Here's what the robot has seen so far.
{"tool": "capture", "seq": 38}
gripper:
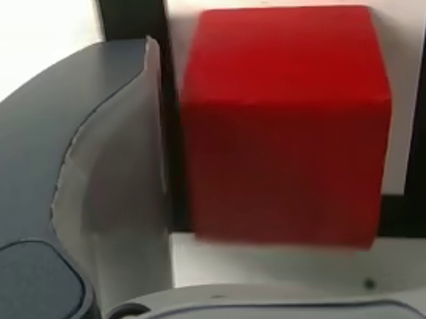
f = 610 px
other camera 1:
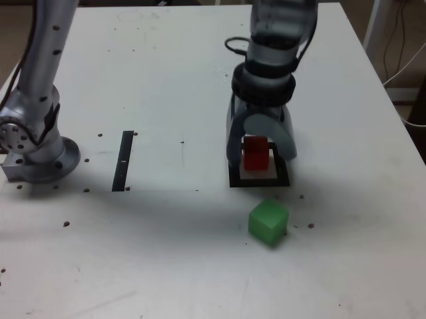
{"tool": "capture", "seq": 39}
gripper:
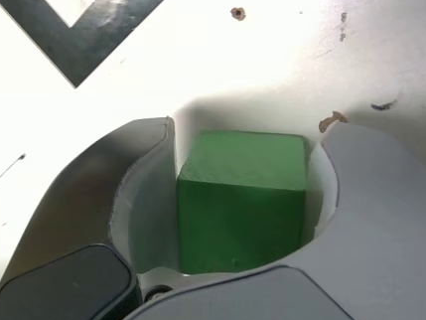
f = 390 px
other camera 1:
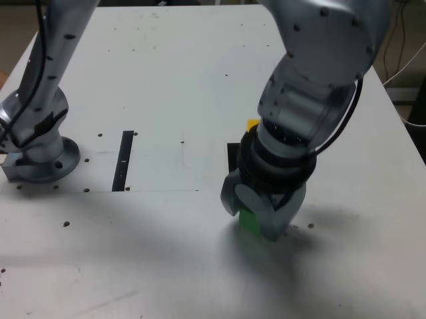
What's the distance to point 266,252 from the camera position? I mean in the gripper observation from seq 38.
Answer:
Roughly 20.1 cm
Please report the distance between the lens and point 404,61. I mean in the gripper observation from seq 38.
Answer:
Roughly 15.4 cm
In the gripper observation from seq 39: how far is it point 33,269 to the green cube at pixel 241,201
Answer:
Roughly 6.7 cm
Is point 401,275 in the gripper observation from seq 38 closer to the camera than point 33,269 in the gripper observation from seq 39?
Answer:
Nope
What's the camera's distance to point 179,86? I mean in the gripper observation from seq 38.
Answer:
Roughly 16.2 cm
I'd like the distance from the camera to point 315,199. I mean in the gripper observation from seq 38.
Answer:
Roughly 12.6 cm
